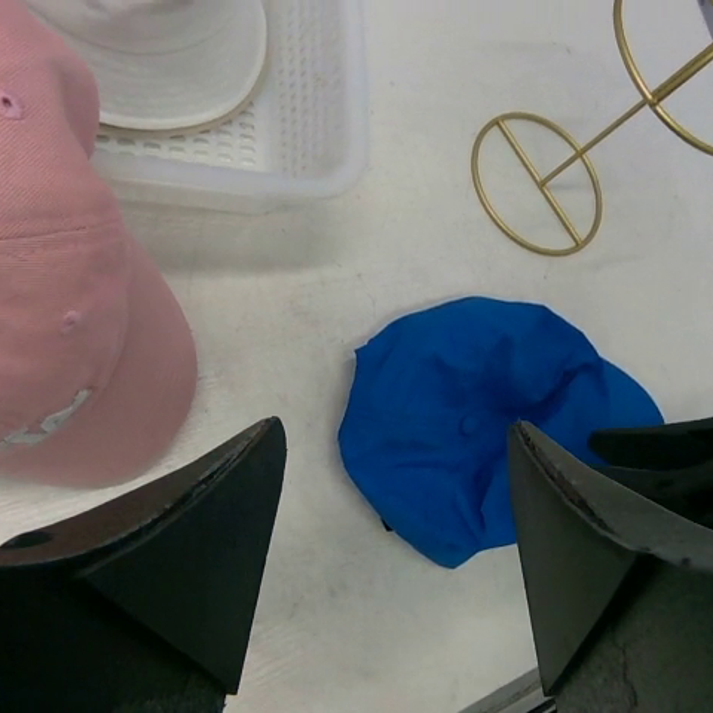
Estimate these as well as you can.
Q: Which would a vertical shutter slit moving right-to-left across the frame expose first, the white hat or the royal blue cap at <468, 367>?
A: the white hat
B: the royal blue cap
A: B
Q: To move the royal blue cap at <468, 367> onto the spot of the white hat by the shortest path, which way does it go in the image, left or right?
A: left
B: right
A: A
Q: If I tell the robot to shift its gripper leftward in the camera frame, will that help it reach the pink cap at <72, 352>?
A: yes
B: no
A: A
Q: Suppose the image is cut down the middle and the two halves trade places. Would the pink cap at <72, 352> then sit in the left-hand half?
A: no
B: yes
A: A
